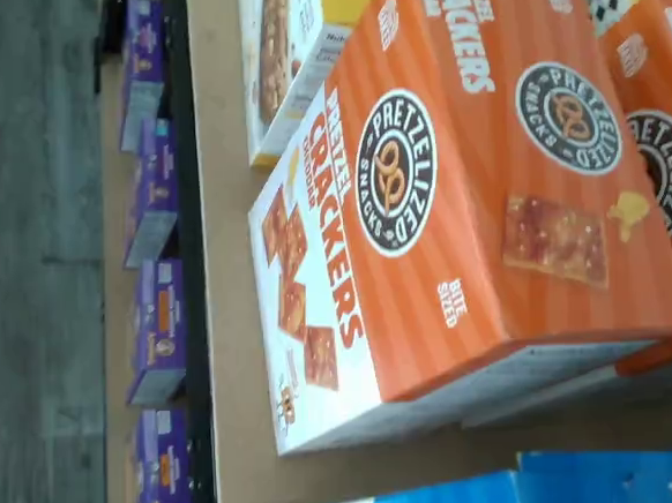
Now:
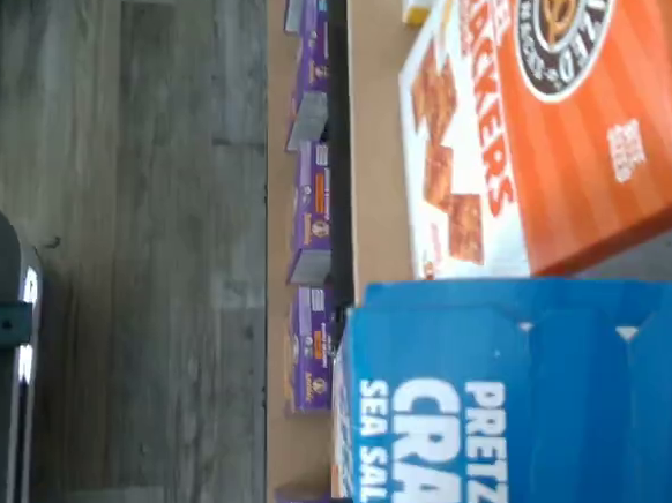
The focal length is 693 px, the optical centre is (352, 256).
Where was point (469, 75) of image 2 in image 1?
[317, 223]
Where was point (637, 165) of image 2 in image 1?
[462, 315]
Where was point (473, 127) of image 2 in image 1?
[324, 268]
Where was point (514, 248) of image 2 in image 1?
[366, 378]
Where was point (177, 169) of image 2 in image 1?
[2, 290]
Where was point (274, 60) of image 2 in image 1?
[110, 178]
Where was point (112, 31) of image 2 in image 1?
out of view
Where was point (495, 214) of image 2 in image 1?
[347, 346]
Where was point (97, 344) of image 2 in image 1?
out of view
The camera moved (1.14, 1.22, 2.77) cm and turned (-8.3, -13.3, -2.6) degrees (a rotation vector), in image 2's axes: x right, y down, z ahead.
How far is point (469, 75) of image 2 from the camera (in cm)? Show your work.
Same point in image 1: (317, 223)
Lens distortion: small
With the camera's turn undone = (317, 223) rotated by (8.3, 13.3, 2.6) degrees = (484, 121)
Disparity in y = 121 - 75 = 46 px
Pixels from centre = 121 - 256 = -135 px
Depth = (focal length * move down - pixels from centre * move ahead) / disparity = (693 * 1.22 - (-135) * 2.77) / 46 = (845.46 - (-373.95)) / 46 = 1219.41 / 46 = 26.5 cm
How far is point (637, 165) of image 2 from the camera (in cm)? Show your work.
Same point in image 1: (462, 315)
Lens distortion: small
With the camera's turn undone = (462, 315) rotated by (8.3, 13.3, 2.6) degrees = (635, 224)
Disparity in y = 224 - 165 = 59 px
Pixels from centre = 224 - 256 = -32 px
Depth = (focal length * move down - pixels from centre * move ahead) / disparity = (693 * 1.22 - (-32) * 2.77) / 59 = (845.46 - (-88.64)) / 59 = 934.1 / 59 = 15.8 cm
